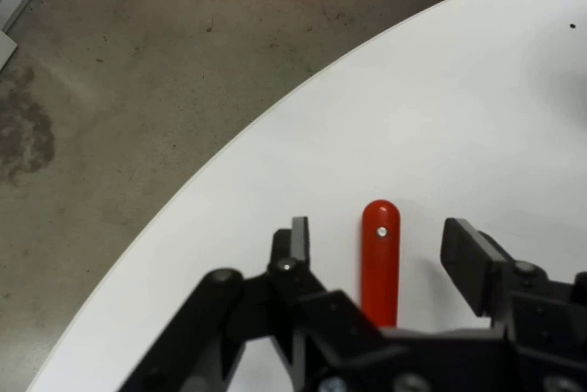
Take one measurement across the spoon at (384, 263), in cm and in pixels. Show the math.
Real span ≈ 1.8 cm
Edge pixels: (360, 263), (399, 263)
Apparent span = 399 - 360 = 39 px
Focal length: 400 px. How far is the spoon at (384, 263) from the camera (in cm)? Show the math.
Depth = focal length * real span / apparent span = 400 * 1.8 / 39 = 18.5 cm
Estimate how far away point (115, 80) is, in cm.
109.4
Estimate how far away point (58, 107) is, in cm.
109.3
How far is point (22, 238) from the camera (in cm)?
99.6
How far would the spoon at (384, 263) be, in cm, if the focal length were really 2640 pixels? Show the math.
Depth = focal length * real span / apparent span = 2640 * 1.8 / 39 = 121.8 cm
